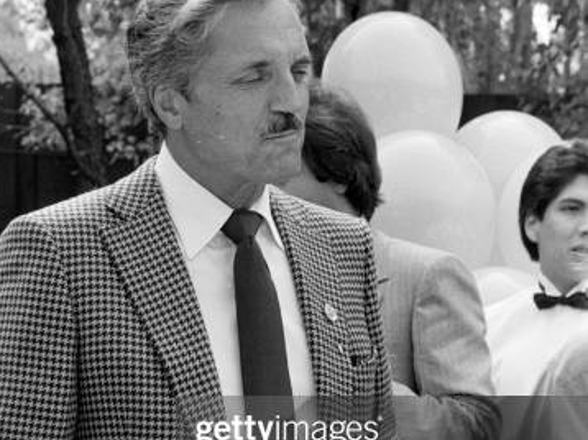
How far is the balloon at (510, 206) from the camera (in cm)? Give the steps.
Endpoints: (532, 153), (532, 274)
Actual size ≈ 32.8 cm
Size in pixels = 274 - 153 = 121 px
Focal length ≈ 1300 px
Distance from the camera = focal length * actual size / size in pixels = 1300 * 32.8 / 121 = 352.4 cm
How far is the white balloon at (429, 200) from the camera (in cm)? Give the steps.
Endpoints: (381, 140), (488, 265)
Actual size ≈ 39.7 cm
Size in pixels = sqrt((488 - 381)^2 + (265 - 140)^2) = 165 px
Distance from the camera = focal length * actual size / size in pixels = 1300 * 39.7 / 165 = 312.8 cm
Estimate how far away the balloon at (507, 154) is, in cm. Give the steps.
Endpoints: (491, 184), (554, 130)
Actual size ≈ 24.3 cm
Size in pixels = sqrt((554 - 491)^2 + (184 - 130)^2) = 83 px
Distance from the camera = focal length * actual size / size in pixels = 1300 * 24.3 / 83 = 380.6 cm
